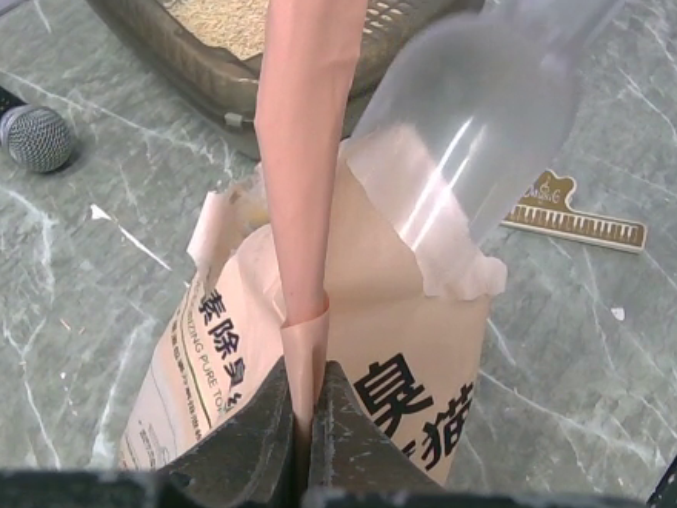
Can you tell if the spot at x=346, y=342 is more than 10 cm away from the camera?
Yes
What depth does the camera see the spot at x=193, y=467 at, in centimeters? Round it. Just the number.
8
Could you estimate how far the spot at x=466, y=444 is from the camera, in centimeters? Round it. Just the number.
35
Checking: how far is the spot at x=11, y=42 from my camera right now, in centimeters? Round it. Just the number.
60
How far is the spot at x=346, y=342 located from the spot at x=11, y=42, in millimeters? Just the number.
588
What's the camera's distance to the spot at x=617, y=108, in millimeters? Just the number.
502
